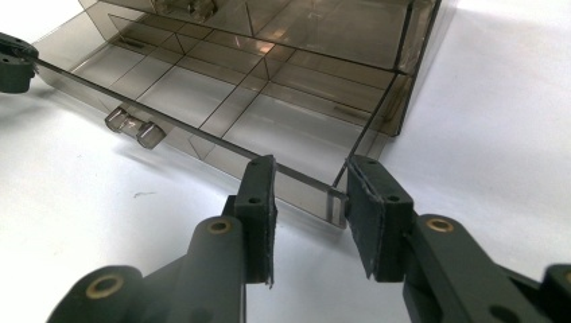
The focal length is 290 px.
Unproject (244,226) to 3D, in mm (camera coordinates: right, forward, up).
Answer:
(-10, 70, -16)

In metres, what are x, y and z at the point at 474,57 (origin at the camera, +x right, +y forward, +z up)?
(0.114, 0.174, 0.063)

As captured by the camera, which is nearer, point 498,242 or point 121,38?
point 498,242

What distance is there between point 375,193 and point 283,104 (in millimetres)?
107

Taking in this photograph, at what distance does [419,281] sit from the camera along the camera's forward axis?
0.066 meters

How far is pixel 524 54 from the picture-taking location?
0.171m

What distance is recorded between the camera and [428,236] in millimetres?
63

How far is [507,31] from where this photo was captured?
0.183m

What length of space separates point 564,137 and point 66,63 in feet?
1.035

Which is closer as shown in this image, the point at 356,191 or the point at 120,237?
the point at 356,191

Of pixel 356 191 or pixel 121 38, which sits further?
pixel 121 38

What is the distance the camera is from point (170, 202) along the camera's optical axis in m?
0.144

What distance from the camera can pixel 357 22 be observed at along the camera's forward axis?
0.114 meters

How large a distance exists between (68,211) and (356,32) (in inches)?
6.39

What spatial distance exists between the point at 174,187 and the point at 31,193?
0.082m

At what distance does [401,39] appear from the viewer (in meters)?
0.110

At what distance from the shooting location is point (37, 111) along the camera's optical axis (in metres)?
0.197
